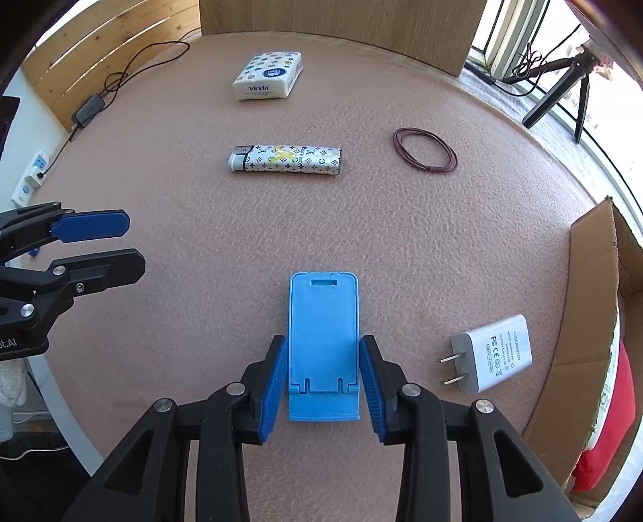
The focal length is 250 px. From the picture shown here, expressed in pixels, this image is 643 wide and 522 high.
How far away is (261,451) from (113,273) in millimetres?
127

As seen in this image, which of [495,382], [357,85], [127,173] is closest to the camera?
[495,382]

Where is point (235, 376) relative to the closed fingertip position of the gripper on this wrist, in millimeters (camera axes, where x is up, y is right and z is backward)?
(-20, -52, 0)

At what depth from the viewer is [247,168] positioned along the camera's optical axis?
0.161m

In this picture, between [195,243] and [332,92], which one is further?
[332,92]

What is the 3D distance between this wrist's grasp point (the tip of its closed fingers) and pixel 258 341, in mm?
38

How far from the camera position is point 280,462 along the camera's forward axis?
0.376ft

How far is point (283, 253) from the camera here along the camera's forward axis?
14.9 cm

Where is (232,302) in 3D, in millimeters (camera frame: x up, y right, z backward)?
(-14, -54, -141)

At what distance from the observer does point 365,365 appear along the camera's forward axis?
10.1 cm

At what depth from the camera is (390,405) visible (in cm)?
7.3

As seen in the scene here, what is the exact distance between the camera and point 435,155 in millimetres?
171

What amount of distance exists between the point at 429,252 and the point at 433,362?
0.069m

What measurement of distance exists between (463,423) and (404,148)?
184mm

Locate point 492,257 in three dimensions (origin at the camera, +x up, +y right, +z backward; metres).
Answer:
(0.015, 0.121, -0.146)

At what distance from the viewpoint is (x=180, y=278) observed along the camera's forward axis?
14.6 centimetres

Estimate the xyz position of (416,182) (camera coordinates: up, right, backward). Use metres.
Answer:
(0.070, 0.068, -0.162)

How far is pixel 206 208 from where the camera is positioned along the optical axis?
16.0 cm

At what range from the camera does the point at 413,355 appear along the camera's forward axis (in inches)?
5.16

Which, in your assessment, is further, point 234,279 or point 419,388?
point 234,279

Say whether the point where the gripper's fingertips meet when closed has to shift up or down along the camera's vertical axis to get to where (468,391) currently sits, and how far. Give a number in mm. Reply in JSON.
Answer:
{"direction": "down", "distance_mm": 28}

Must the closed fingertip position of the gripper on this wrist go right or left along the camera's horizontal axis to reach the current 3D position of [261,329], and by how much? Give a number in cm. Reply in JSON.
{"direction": "left", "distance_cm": 3.6}

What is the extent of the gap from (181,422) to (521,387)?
7.84 inches

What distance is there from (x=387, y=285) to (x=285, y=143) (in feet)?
0.441

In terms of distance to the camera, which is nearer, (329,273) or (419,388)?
(419,388)

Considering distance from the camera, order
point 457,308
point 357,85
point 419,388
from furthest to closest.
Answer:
point 357,85 > point 457,308 > point 419,388

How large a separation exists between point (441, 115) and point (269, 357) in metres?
0.259
